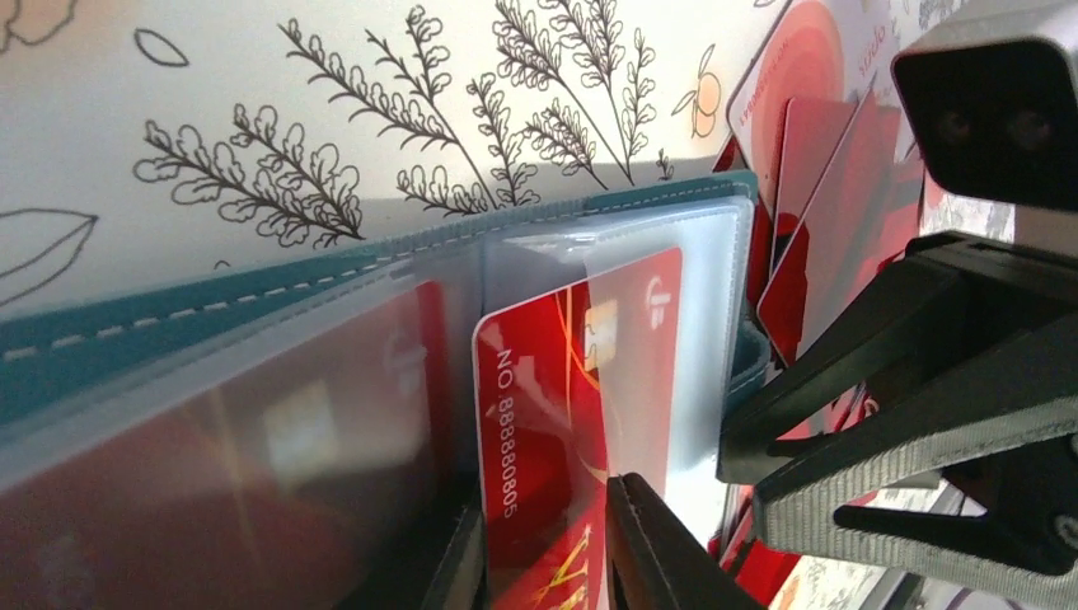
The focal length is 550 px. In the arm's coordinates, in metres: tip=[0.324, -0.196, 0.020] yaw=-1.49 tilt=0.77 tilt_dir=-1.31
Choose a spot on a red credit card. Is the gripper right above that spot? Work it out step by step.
Red credit card: pixel (573, 350)
Where the gripper would land: (551, 501)
Offset right in the picture ≈ 0.005 m
Offset up in the picture ≈ 0.027 m
Picture right, in the arm's axes = (cos(yaw), sin(yaw)) = (cos(-1.49), sin(-1.49)) = (0.081, -0.997)
Picture up, in the arm's axes = (-sin(yaw), cos(yaw)) = (0.997, 0.081)
Move = offset right × picture right + offset up × picture up = 0.005 × (0.081, -0.997) + 0.027 × (0.997, 0.081) = (0.027, -0.003) m
Target = tip + move = (0.324, -0.196) + (0.027, -0.003) = (0.351, -0.199) m
Length of the move = √(0.027² + (-0.003)²) = 0.027 m
Lined up (within 0.02 m)? 0.027 ≥ 0.02, so no
